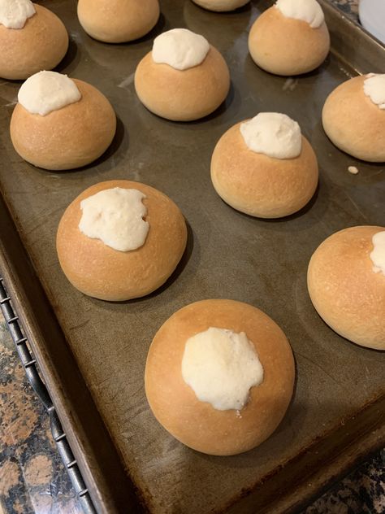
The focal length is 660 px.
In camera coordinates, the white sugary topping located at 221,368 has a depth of 302 mm.
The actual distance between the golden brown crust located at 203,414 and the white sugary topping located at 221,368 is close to 24 mm.
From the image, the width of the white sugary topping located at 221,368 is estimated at 39 mm.
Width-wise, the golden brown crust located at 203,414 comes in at 74 mm.
